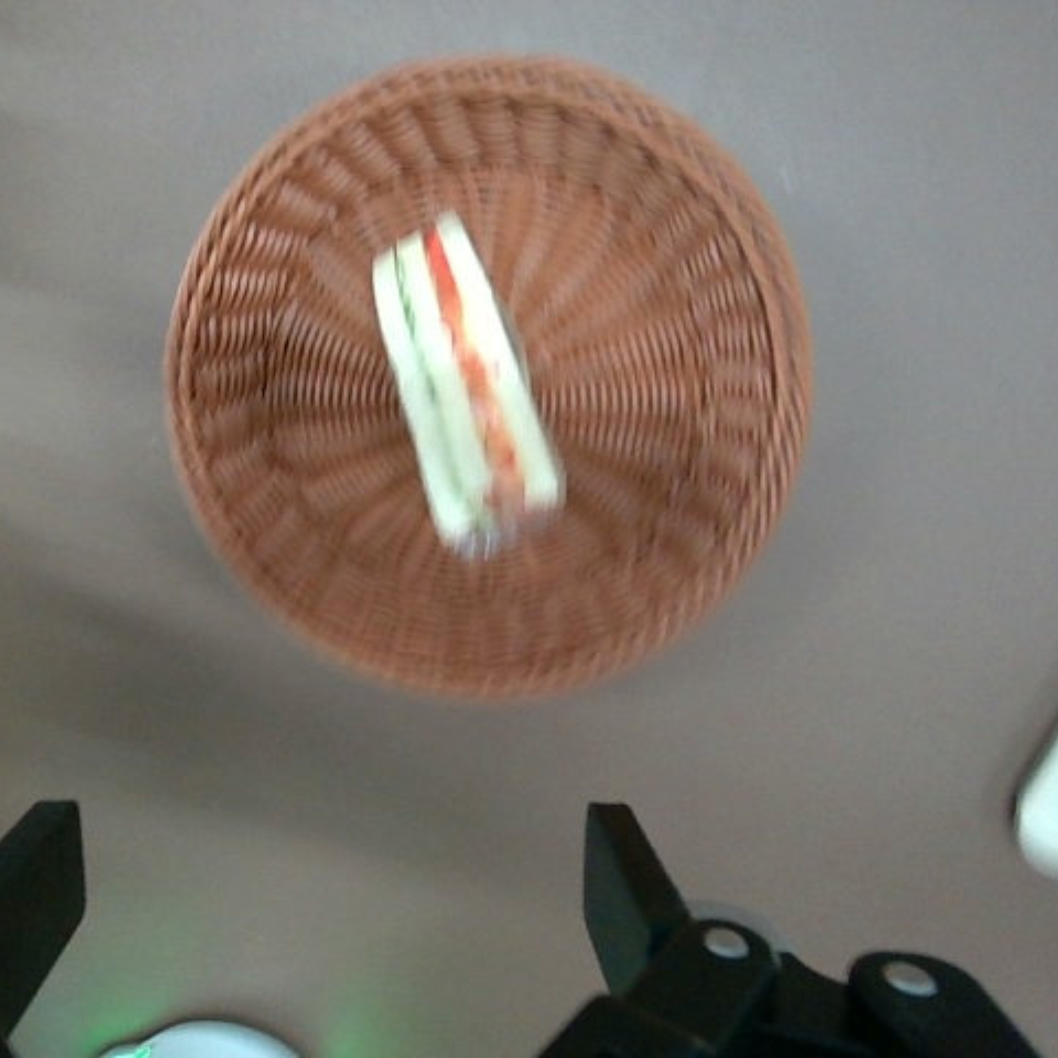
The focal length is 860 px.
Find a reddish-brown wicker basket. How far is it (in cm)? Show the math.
Pixel: (631, 247)
Endpoints: (265, 148), (717, 600)
Apparent span = √((717 − 265)² + (600 − 148)²) = 639 px
Actual span ≈ 28.8 cm
Distance from the camera = focal length × actual span ÷ apparent span = 860 × 28.8 ÷ 639 = 38.8 cm
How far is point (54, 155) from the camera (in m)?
0.427
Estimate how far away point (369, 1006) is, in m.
0.597
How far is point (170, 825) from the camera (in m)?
0.564
